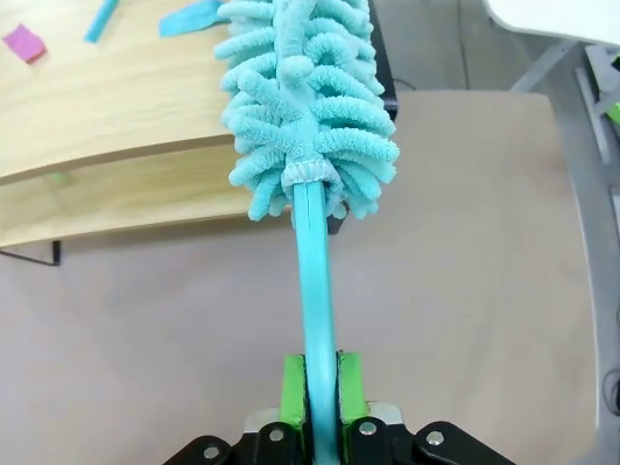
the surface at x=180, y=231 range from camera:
555 mm
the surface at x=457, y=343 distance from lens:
544 mm
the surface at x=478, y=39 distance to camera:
1616 mm
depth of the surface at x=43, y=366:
509 mm
